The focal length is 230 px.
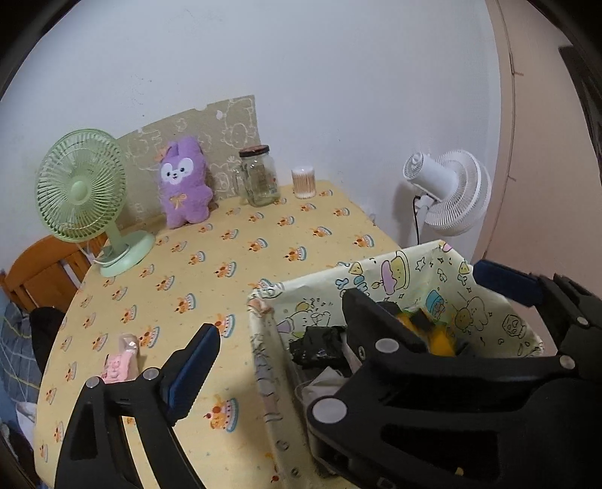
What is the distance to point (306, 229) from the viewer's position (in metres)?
0.431

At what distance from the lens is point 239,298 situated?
30.7cm

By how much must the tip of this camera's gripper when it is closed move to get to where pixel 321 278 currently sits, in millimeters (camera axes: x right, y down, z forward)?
(15, -23, 51)

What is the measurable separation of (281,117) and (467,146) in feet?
2.516

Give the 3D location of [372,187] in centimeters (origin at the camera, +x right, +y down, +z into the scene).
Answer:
(22.9, -25.1, 71.7)

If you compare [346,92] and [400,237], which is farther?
[400,237]

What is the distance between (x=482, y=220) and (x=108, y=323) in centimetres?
144.1

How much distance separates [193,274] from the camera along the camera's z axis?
36.1 cm

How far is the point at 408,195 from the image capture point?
77.6cm

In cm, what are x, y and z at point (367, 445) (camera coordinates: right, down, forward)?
(1.4, 3.9, 3.7)

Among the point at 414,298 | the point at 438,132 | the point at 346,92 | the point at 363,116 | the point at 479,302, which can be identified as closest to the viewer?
the point at 479,302

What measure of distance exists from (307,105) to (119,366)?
2.230ft

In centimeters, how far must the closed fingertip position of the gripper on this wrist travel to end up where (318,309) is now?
6.6

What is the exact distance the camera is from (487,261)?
12.1 cm

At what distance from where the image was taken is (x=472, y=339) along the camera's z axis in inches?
6.49

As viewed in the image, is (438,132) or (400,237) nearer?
(438,132)

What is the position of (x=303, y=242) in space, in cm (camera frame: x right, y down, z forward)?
(0.0, -3.5, 39.6)

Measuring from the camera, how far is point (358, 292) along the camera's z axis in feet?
0.321

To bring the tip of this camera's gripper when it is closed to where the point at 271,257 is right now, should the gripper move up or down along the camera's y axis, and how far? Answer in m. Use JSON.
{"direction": "up", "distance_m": 0.044}

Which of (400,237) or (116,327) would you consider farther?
(400,237)

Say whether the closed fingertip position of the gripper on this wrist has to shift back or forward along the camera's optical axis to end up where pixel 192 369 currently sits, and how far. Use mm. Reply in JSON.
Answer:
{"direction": "back", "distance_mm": 51}

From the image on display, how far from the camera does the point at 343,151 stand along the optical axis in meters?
0.623

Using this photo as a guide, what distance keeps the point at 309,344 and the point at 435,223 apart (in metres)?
0.610

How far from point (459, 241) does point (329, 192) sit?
0.860 meters

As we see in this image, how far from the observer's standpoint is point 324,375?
0.157m

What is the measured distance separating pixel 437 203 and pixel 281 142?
1.602ft

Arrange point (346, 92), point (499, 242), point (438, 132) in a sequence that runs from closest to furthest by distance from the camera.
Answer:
point (346, 92) < point (438, 132) < point (499, 242)
